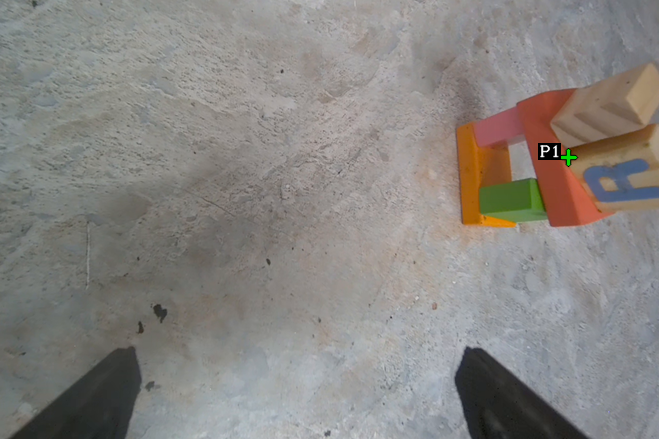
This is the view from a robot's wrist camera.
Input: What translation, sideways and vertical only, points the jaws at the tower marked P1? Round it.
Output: right: 0.13 m, then up: 0.02 m
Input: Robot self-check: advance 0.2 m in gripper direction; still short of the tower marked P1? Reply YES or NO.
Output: NO
